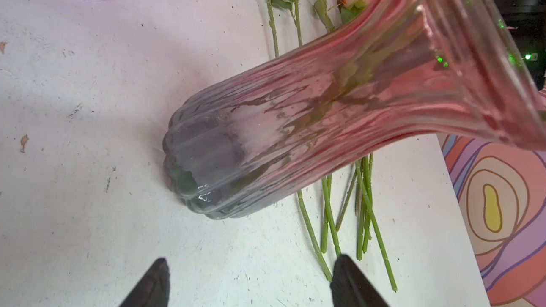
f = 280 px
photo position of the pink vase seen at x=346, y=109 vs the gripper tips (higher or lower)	Higher
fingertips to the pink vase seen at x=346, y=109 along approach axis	5.9 centimeters
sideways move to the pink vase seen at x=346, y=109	Right 4.7 centimeters
